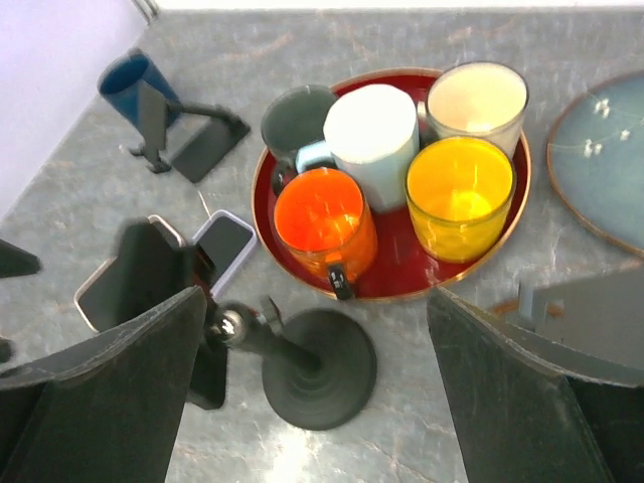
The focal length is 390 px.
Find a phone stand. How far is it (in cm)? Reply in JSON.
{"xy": [222, 133], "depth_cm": 55.9}
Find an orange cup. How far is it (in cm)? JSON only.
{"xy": [325, 226], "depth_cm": 39.9}
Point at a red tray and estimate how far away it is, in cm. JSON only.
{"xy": [404, 271], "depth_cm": 39.2}
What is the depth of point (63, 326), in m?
0.49
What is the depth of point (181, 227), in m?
0.51
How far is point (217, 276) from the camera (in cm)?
44.7
